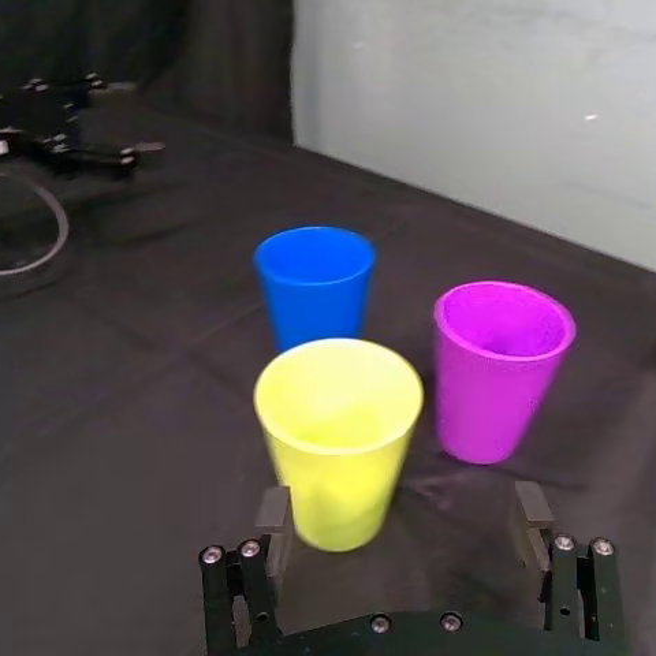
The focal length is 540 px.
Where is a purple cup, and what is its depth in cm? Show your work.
Position in the image: (503, 335)
Edge pixels: (504, 283), (504, 458)
Size in the image = 458 − 283 = 175 px
Real size ≈ 9.2 cm
Depth = focal length × real size / size in the image = 540 × 9.2 / 175 = 28.4 cm
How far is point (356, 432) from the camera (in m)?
0.255
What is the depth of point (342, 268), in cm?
33.4
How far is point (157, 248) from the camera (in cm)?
45.5
